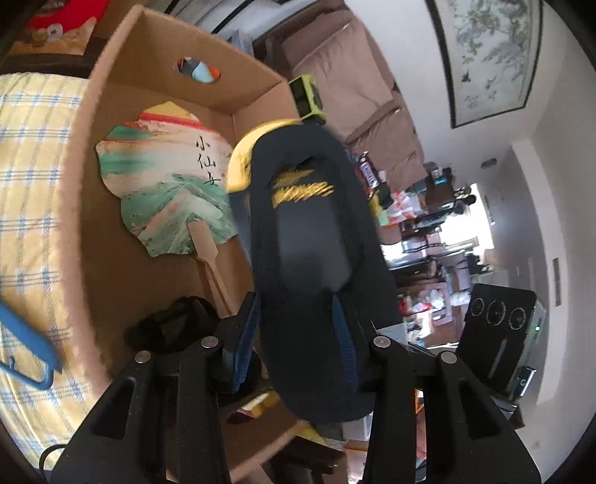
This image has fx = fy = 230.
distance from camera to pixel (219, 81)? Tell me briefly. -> The depth is 22.5cm.
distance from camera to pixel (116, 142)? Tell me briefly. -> The depth is 15.9cm.
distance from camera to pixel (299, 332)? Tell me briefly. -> The depth is 11.9cm.
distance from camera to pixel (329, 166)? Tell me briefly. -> The depth is 14.4cm.
